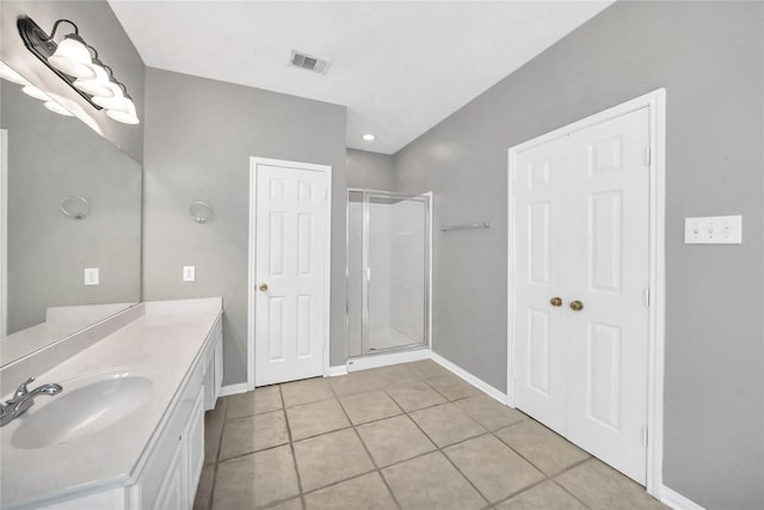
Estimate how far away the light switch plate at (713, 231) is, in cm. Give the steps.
Endpoints: (684, 229), (742, 229)
Actual size ≈ 25.7 cm
Size in the image = 742 − 684 = 58 px
Focal length ≈ 290 px
Distance = focal length × actual size / size in the image = 290 × 25.7 / 58 = 128.5 cm
